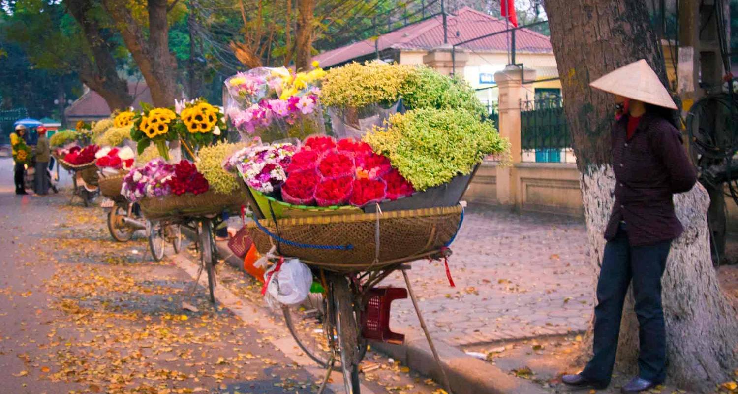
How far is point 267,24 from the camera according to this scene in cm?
1766

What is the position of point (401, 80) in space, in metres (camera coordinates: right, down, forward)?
(0.18, -0.65, 4.69)

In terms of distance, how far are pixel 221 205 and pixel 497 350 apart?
3.50m

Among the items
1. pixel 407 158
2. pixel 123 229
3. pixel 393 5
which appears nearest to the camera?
pixel 407 158

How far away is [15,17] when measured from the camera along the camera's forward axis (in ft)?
120

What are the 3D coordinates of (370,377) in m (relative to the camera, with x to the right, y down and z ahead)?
(0.01, 1.29, 6.03)

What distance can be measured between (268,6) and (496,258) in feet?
29.9

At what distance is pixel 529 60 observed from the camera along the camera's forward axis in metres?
27.8

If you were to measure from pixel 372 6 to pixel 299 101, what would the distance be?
11.9m

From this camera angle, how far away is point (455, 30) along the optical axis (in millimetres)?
31453

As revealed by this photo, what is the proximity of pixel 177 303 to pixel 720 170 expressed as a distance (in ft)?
19.6

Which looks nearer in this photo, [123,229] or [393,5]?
[123,229]

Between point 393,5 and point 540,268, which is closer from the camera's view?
point 540,268

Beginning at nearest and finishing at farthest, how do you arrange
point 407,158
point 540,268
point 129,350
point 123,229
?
1. point 407,158
2. point 129,350
3. point 540,268
4. point 123,229

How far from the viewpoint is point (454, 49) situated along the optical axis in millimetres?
18750

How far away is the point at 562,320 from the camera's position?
22.6 ft

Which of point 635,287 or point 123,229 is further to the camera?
point 123,229

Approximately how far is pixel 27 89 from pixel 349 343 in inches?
2767

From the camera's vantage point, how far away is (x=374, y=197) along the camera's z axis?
14.2 feet

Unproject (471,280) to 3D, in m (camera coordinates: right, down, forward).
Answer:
(1.13, 0.92, 9.28)

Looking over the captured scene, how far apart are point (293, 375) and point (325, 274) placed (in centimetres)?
152

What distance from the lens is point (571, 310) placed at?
733 centimetres

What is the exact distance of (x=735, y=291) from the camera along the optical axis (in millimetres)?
7770
